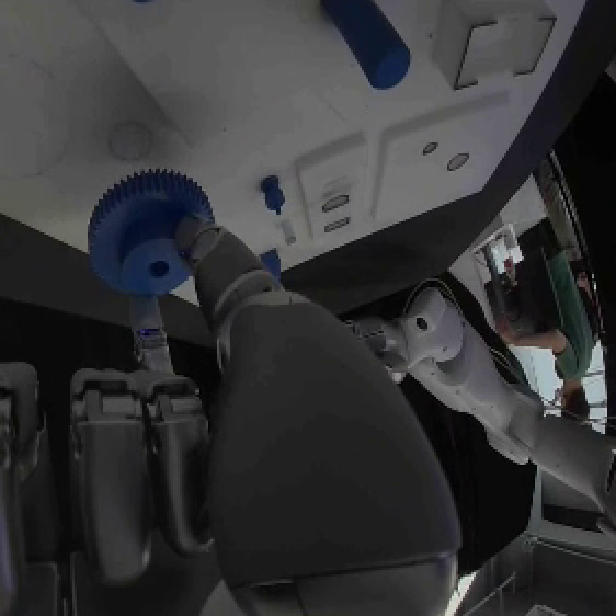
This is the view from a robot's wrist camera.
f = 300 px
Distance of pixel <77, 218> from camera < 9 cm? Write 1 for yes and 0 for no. 0
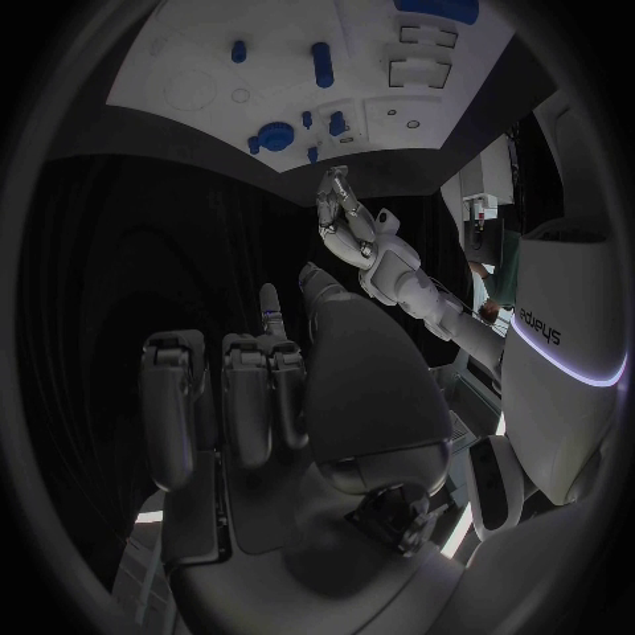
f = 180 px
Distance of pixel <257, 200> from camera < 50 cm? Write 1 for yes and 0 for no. 0
